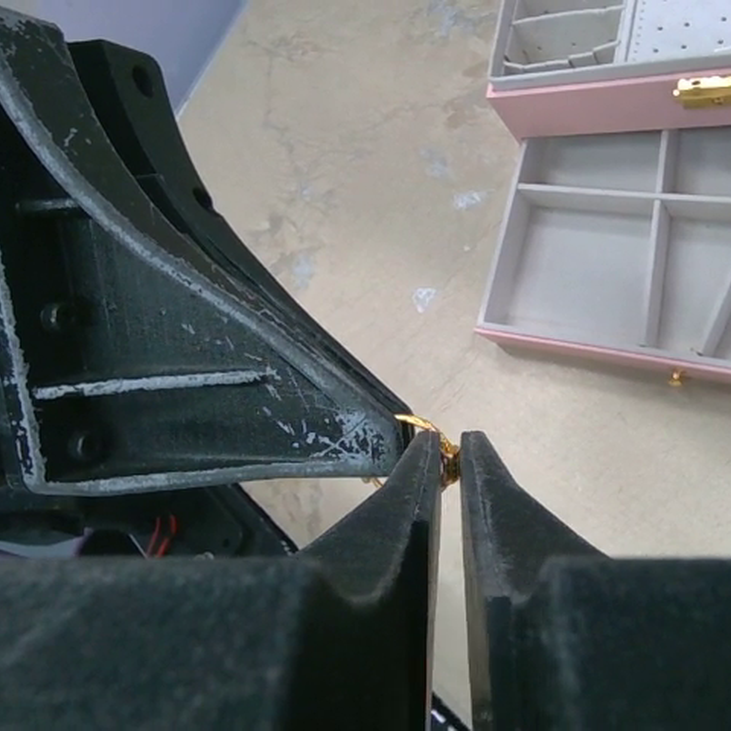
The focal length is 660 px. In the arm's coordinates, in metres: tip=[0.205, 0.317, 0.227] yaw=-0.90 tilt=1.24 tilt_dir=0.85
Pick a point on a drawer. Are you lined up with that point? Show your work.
Drawer: pixel (661, 221)
Where the gripper would land if lowered straight down: (649, 519)
Error right in the picture ~ 0.025 m
Error up in the picture ~ 0.146 m
Picture right, in the arm's axes = (cos(yaw), sin(yaw)) = (cos(-0.90), sin(-0.90)) = (0.622, -0.783)
Picture up, in the arm's axes = (-sin(yaw), cos(yaw)) = (0.783, 0.622)
Move = error right * picture right + error up * picture up = 0.025 * (0.622, -0.783) + 0.146 * (0.783, 0.622) = (0.130, 0.071) m
Target = tip + move = (0.205, 0.317) + (0.130, 0.071) = (0.335, 0.388) m
Distance to move = sqrt(0.130**2 + 0.071**2) = 0.148 m
Lined up (within 0.02 m)? 0.148 >= 0.02, so no
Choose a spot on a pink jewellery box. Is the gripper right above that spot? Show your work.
Pink jewellery box: pixel (603, 64)
Where the gripper would land if lowered straight down: (649, 519)
Error right in the picture ~ 0.012 m (as if seen from straight overhead; perspective puts the point's pixel left of the landing spot)
Error up in the picture ~ 0.214 m
Picture right, in the arm's axes = (cos(yaw), sin(yaw)) = (cos(-0.90), sin(-0.90)) = (0.622, -0.783)
Picture up, in the arm's axes = (-sin(yaw), cos(yaw)) = (0.783, 0.622)
Move = error right * picture right + error up * picture up = 0.012 * (0.622, -0.783) + 0.214 * (0.783, 0.622) = (0.175, 0.124) m
Target = tip + move = (0.205, 0.317) + (0.175, 0.124) = (0.380, 0.441) m
Distance to move = sqrt(0.175**2 + 0.124**2) = 0.214 m
Lined up (within 0.02 m)? 0.214 >= 0.02, so no
